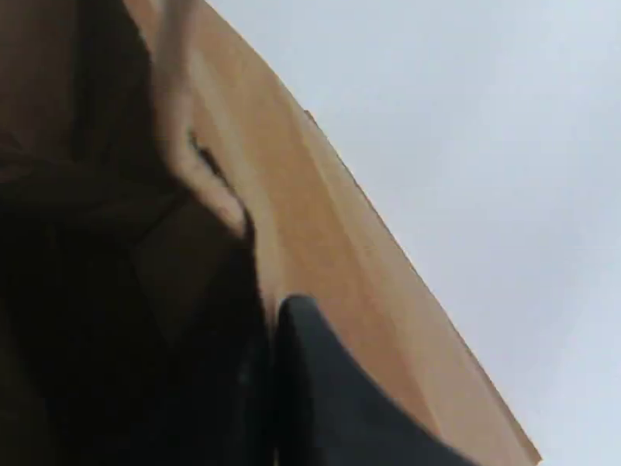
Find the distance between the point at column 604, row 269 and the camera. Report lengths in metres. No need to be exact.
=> 0.32m
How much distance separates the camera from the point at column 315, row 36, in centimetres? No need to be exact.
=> 36cm
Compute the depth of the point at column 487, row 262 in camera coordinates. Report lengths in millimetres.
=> 331mm
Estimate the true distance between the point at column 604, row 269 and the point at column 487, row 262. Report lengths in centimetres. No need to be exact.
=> 5cm
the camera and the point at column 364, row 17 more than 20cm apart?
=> yes
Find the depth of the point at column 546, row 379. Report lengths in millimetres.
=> 320mm
